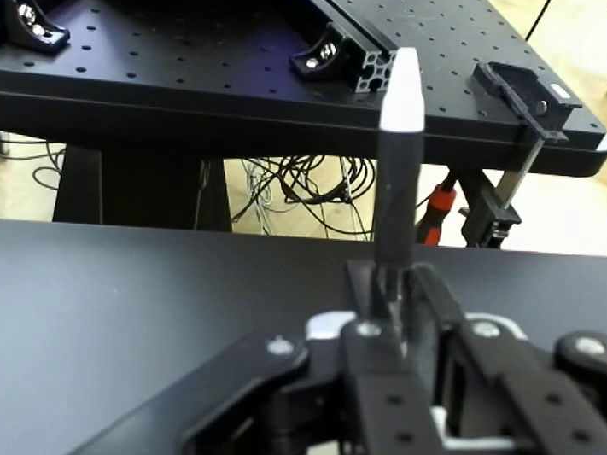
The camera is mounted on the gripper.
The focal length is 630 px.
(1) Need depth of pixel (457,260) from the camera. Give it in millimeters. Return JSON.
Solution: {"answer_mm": 424}
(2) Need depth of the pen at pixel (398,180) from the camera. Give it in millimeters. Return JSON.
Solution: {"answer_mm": 159}
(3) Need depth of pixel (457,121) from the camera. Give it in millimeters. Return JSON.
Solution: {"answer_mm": 436}
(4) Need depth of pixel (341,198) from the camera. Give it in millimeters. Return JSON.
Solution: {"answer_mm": 1593}
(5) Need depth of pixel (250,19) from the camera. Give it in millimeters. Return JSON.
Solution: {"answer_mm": 488}
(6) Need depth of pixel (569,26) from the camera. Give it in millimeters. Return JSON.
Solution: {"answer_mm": 3238}
